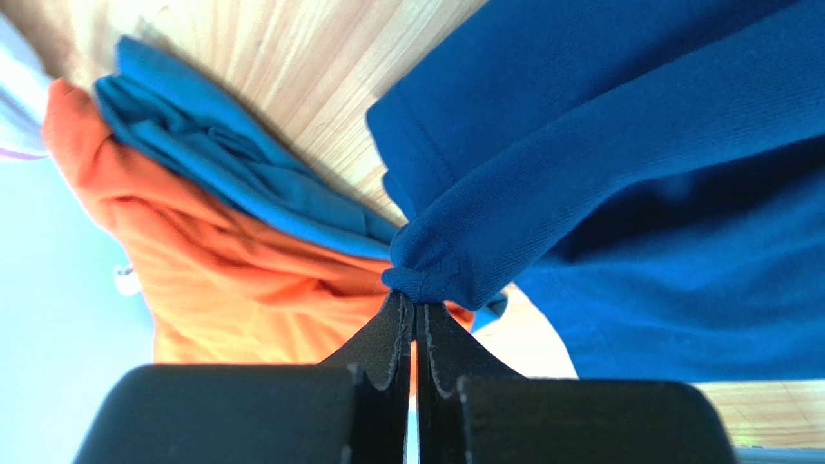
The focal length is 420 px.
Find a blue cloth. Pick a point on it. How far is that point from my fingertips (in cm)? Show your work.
Where the fingertips would meet: pixel (416, 289), depth ≈ 14.9 cm
Blue cloth: pixel (173, 116), depth ≈ 20.0 cm
Ahead = object depth − fingertip depth = 20.0 − 14.9 = 5.1 cm
Right of the fingertips ≈ -11.7 cm
Down from the fingertips ≈ -7.6 cm
Distance = √(ahead² + right² + down²) = √(5.1² + (-11.7)² + (-7.6)²) = 14.9 cm
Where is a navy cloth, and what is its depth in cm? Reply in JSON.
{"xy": [600, 133], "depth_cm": 12.3}
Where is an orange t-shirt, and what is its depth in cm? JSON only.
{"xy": [259, 297], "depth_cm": 21.9}
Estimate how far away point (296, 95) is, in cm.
18.9
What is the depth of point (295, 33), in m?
0.167
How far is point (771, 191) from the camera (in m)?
0.125
